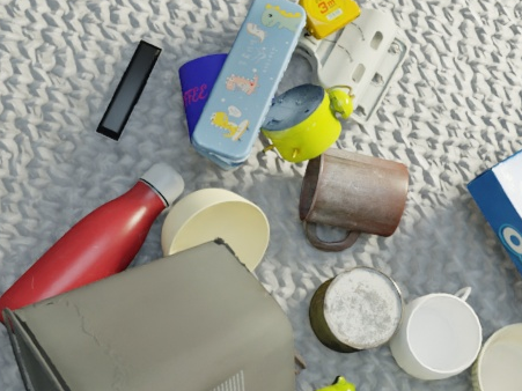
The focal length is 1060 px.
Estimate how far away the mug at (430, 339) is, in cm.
119.7
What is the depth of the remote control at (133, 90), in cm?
119.8
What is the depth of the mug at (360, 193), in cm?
120.2
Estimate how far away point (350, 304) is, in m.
1.14
